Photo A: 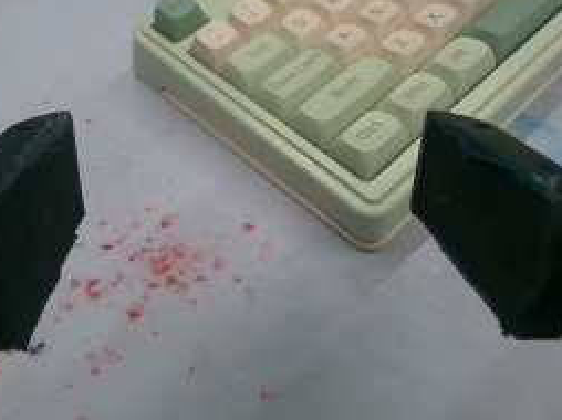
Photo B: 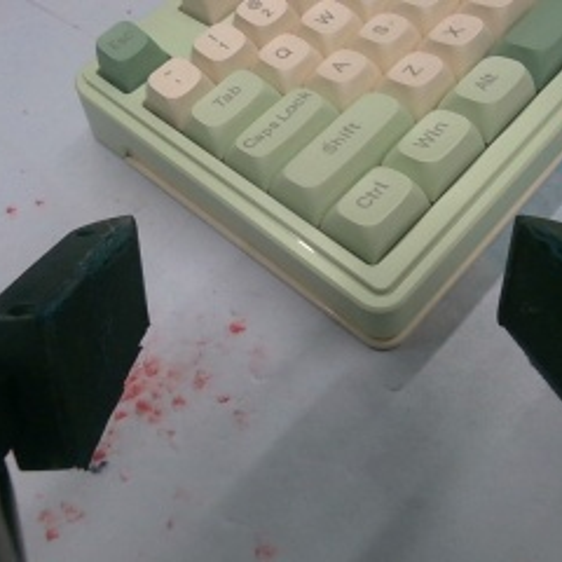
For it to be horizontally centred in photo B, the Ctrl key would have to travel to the left.
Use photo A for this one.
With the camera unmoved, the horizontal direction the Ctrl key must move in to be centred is left.
